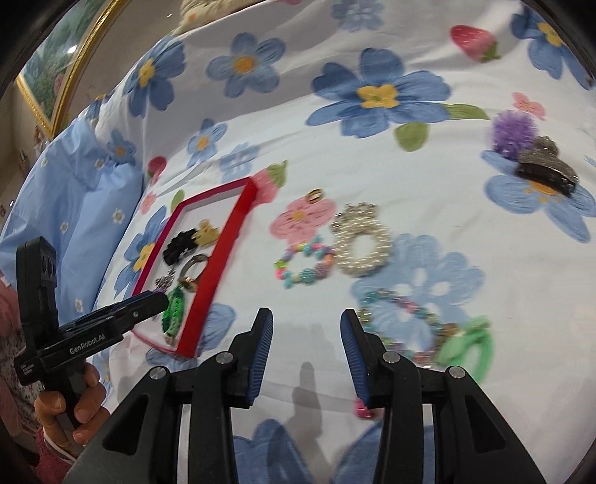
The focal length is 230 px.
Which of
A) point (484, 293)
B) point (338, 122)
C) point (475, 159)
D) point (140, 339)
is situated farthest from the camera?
point (338, 122)

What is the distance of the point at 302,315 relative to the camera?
0.198 m

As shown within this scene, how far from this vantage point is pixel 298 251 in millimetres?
244

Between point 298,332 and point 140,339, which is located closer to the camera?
point 298,332

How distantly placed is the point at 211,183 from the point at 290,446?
1.628 ft

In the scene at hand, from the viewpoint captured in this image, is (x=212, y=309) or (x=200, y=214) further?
(x=200, y=214)

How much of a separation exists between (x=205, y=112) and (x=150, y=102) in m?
0.189

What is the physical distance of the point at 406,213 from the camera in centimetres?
20.5

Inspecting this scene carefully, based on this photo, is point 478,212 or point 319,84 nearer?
point 478,212

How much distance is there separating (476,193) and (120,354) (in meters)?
0.517

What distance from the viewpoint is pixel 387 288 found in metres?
0.177

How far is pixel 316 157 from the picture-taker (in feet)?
1.057

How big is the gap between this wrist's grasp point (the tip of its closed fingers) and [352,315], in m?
0.032

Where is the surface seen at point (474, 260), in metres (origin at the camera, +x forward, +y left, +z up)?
(0.151, -0.141, -0.004)

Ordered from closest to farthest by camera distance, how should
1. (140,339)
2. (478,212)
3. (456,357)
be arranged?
1. (456,357)
2. (478,212)
3. (140,339)

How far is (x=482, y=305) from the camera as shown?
13.0 centimetres

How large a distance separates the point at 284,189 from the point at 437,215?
21.2 centimetres

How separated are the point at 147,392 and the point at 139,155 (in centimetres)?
82.3

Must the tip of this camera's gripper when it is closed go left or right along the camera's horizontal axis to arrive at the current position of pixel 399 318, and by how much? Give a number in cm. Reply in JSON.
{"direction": "right", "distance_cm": 7.3}

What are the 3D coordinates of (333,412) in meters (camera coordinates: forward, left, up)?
(0.132, -0.022, -0.110)

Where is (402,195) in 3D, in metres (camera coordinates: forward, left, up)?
(0.219, -0.104, 0.062)

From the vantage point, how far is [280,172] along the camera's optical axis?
34.9 cm

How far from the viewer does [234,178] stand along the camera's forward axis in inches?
17.24

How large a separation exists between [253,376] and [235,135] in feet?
1.701

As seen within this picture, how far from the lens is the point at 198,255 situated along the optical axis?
1.057 feet

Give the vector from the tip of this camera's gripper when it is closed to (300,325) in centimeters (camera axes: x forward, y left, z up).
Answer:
(6.4, 0.4, -2.5)

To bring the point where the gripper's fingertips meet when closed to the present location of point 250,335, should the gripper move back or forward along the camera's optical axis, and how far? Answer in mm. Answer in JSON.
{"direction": "back", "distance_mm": 36}
